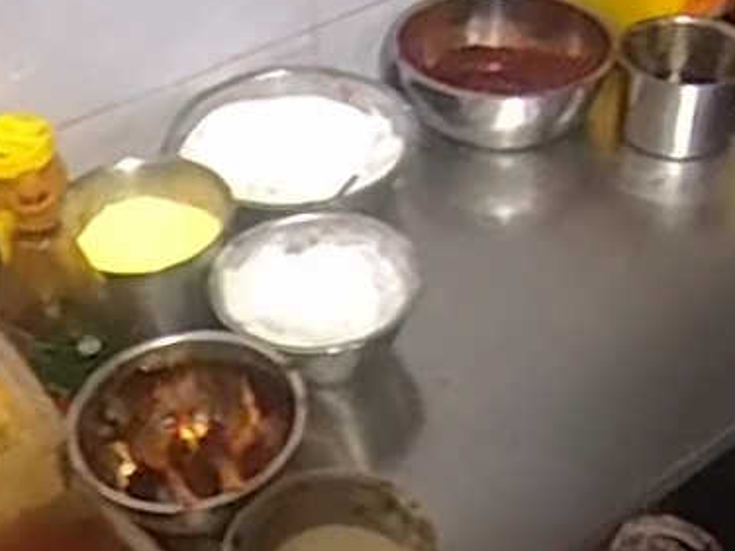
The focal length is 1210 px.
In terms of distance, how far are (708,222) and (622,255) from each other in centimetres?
9.1

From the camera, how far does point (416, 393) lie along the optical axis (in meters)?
1.09

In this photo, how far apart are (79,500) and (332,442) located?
0.30 m

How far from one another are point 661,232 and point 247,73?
17.00 inches

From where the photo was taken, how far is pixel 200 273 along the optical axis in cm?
101.5

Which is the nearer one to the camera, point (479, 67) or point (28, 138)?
point (28, 138)

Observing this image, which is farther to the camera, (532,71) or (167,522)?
(532,71)

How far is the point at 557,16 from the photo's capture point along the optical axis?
52.68 inches

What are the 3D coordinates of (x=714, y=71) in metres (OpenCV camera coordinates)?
(0.363, -0.213, 1.288)

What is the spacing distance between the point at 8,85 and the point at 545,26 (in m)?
0.58

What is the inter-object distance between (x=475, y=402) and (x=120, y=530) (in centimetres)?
40.4

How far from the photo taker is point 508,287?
124.3 centimetres

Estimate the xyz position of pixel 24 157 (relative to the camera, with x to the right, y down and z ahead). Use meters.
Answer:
(-0.297, -0.102, 1.040)

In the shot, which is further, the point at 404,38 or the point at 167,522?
the point at 404,38

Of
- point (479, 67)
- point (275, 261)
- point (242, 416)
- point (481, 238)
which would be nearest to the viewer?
point (242, 416)

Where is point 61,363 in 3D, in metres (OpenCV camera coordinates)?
(-0.237, 0.068, 0.930)

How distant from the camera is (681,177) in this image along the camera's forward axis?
3.976 ft

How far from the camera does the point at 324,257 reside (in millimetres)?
1069

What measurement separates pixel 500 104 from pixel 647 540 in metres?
0.58

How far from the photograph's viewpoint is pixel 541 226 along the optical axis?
1.21m

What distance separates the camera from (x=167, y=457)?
3.107 ft

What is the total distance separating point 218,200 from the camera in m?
1.06

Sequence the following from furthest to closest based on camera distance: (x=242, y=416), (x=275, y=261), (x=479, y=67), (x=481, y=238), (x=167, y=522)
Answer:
1. (x=479, y=67)
2. (x=481, y=238)
3. (x=275, y=261)
4. (x=242, y=416)
5. (x=167, y=522)
